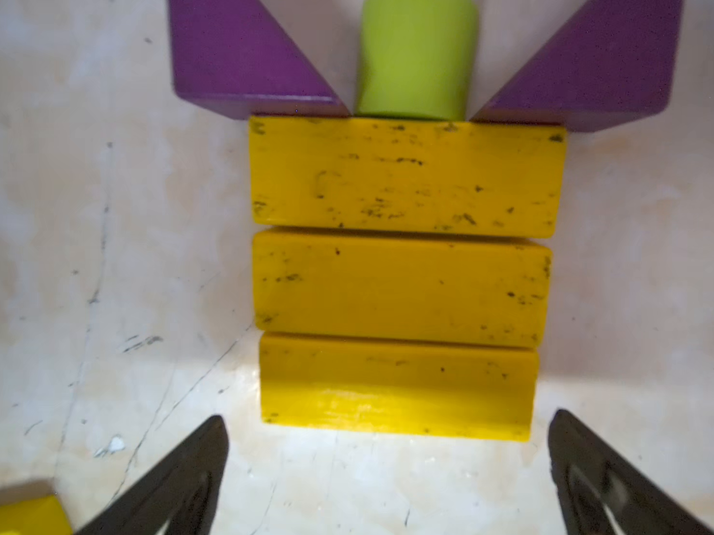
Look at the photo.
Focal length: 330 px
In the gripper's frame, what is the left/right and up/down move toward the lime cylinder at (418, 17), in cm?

You'd move 1 cm right and 10 cm up.

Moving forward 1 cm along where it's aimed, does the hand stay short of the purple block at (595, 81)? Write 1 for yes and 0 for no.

1

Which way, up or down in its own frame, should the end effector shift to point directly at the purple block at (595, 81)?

The gripper should go up.

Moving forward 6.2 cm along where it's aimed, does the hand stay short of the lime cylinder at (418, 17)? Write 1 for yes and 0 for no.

0

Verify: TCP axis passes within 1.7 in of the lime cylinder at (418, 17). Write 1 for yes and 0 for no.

0

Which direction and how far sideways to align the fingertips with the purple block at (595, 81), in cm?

Close to 5 cm right.

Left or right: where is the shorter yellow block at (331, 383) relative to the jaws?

It's left for the shorter yellow block at (331, 383).

